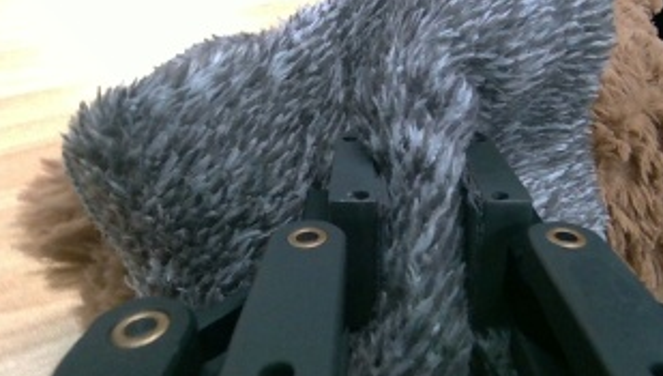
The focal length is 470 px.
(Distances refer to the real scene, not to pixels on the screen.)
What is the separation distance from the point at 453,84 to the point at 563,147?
0.133ft

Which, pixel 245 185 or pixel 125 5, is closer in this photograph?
pixel 245 185

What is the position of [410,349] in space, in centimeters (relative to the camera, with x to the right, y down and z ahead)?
(1.4, 2.8, 8.0)

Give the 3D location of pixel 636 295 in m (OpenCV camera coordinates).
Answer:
(0.041, 0.015, 0.059)

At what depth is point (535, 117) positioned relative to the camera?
0.108 m

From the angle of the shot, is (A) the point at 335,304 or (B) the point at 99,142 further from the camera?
(B) the point at 99,142

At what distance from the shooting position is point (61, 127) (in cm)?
23.3

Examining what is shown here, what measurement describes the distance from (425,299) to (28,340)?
161 mm

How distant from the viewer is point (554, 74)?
0.341 ft

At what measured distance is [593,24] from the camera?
0.335ft

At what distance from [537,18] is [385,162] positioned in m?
0.047

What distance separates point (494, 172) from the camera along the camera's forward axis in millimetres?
88

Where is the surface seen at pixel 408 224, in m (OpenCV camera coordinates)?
(0.015, 0.007, 0.086)

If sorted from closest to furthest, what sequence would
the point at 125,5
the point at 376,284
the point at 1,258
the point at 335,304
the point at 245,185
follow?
1. the point at 335,304
2. the point at 376,284
3. the point at 245,185
4. the point at 1,258
5. the point at 125,5

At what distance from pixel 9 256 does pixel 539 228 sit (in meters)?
0.199

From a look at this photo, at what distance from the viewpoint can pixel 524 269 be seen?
2.89 inches

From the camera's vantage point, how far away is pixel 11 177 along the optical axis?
213 mm

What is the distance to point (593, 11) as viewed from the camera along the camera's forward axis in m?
0.101

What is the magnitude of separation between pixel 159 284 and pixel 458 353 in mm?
67

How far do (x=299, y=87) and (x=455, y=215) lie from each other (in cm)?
4.8

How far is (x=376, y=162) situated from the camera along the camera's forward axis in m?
0.095

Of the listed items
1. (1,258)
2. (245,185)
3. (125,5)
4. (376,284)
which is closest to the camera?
(376,284)

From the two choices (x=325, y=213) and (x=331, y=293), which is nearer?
(x=331, y=293)
